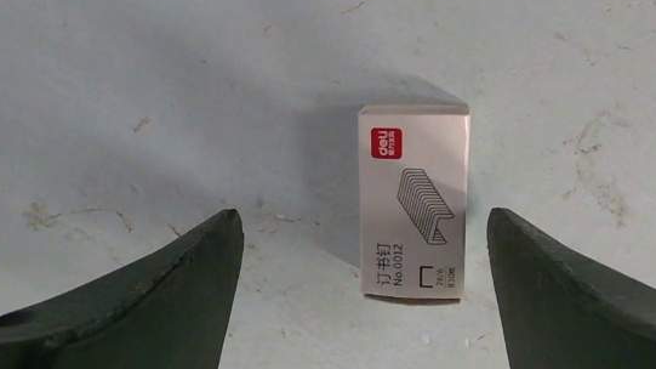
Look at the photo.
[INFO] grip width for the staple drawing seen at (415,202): 1 centimetre.
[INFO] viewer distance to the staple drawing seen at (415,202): 14 centimetres.
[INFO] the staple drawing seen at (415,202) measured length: 2 centimetres.
